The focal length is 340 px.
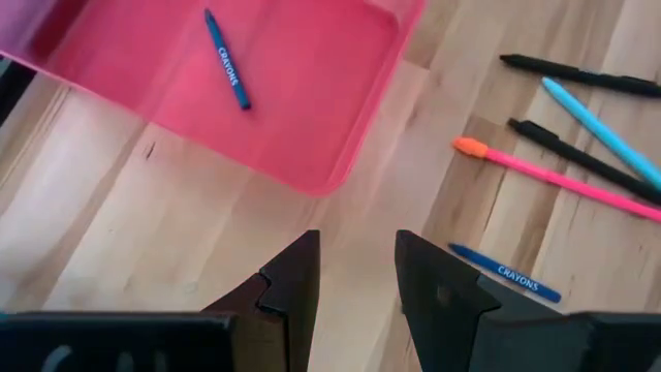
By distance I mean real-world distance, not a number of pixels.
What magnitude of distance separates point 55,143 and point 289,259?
0.868ft

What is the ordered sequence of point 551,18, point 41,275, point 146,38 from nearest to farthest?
point 41,275
point 146,38
point 551,18

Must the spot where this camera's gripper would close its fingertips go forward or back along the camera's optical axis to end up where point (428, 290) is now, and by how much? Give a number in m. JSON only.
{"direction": "back", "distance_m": 0.029}

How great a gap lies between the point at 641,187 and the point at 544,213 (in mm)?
81

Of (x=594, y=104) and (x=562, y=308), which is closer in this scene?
(x=562, y=308)

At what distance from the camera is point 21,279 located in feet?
0.768

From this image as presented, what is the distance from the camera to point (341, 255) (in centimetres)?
24.6

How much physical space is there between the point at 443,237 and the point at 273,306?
21.4 centimetres

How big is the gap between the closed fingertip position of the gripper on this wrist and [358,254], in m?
0.141

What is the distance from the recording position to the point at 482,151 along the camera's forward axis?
0.843 feet

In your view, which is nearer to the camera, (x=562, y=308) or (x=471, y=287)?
(x=471, y=287)

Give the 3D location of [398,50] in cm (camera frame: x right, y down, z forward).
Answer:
(5.3, -11.4, 27.3)

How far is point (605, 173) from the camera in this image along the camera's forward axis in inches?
10.27

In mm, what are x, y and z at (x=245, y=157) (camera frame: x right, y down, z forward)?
(-66, -24, 254)

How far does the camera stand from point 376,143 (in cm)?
26.1

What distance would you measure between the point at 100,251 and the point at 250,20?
0.691 feet

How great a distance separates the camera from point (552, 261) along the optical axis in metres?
0.252

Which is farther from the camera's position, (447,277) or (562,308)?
(562,308)

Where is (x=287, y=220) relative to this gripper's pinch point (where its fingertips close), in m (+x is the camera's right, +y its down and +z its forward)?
(-0.044, 0.004, 0.139)

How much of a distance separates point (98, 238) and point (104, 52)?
0.145 metres

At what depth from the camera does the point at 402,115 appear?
265mm

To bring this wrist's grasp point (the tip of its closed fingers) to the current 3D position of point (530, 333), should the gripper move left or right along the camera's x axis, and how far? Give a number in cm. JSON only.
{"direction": "right", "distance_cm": 1.8}

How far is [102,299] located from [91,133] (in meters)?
0.123

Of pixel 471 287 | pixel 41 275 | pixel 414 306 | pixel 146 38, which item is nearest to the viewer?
pixel 471 287

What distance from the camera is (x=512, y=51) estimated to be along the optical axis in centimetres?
27.8

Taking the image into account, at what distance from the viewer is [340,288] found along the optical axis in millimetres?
243

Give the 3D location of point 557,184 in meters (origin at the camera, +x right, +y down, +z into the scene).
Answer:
(0.176, -0.004, 0.260)
